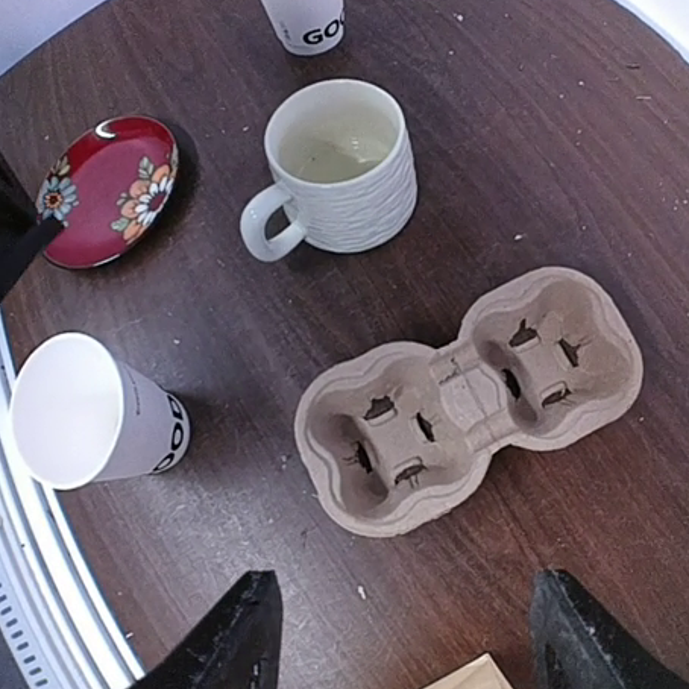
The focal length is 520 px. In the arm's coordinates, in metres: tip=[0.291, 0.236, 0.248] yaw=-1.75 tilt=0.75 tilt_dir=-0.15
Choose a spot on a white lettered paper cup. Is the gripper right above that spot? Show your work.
White lettered paper cup: at (90, 421)
Going straight down, the gripper lands at: (418, 530)
Error right in the picture ≈ -0.173 m
Error up in the picture ≈ 0.055 m
Picture right, in the arm's axes = (cos(yaw), sin(yaw)) = (cos(-1.75), sin(-1.75)) = (-0.178, -0.984)
Picture up, in the arm's axes = (-sin(yaw), cos(yaw)) = (0.984, -0.178)
Move = error right × picture right + error up × picture up = -0.173 × (-0.178, -0.984) + 0.055 × (0.984, -0.178) = (0.085, 0.160) m
Goal = tip + move = (0.291, 0.236) + (0.085, 0.160) = (0.376, 0.396) m
Distance to move = √(0.085² + 0.160²) = 0.181 m
Lined up (within 0.02 m)? 0.181 ≥ 0.02, so no
